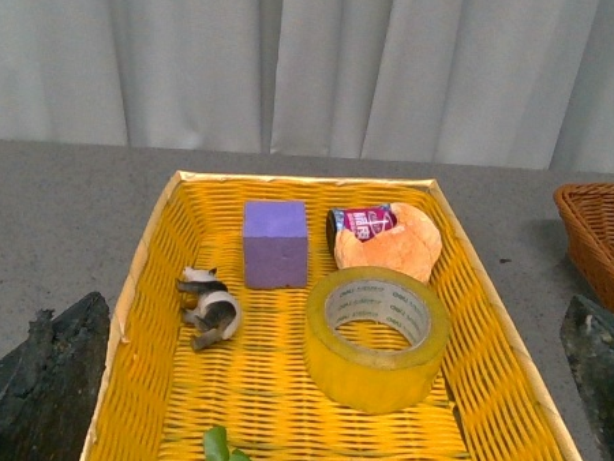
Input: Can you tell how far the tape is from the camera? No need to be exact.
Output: 379 mm
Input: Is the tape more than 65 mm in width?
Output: yes
